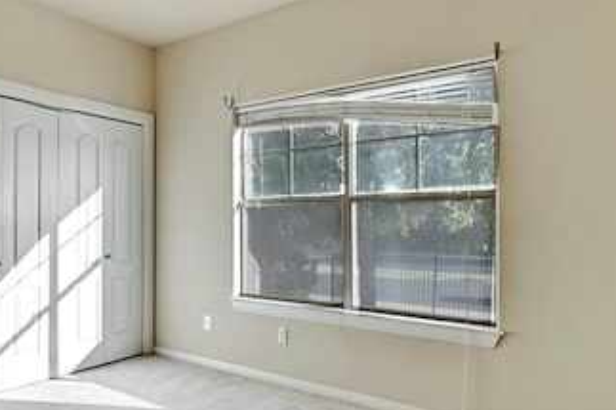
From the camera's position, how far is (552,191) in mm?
3064

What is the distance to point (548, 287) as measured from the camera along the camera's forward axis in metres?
3.06

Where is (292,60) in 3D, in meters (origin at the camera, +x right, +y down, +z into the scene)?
(-0.14, -1.02, 3.86)

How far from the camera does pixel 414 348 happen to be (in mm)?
3378

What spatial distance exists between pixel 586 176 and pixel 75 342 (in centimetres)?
343

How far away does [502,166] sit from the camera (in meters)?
3.18

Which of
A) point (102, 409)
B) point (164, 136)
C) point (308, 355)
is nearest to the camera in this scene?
point (102, 409)

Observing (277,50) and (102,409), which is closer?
(102,409)

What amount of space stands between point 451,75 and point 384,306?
56.4 inches

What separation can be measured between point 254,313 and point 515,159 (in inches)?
78.1

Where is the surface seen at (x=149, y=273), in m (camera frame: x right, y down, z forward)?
(-1.39, 0.60, 4.43)

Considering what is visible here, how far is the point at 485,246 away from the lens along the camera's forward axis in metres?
3.24

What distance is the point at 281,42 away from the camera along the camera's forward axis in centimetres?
391

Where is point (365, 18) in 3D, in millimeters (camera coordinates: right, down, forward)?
(322, -1189, 3593)

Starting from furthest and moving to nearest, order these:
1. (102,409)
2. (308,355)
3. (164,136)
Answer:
(164,136) → (308,355) → (102,409)

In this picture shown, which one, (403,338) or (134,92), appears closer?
(403,338)

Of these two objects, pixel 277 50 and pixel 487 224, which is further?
pixel 277 50

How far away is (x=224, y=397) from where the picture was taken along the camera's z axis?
3.47m

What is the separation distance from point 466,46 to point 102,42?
2645 mm

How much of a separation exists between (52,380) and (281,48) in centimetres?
296

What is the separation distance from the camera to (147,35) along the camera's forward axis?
13.9 ft

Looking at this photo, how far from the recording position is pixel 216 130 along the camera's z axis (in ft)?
13.7

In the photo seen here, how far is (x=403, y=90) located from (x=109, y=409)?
2.69m
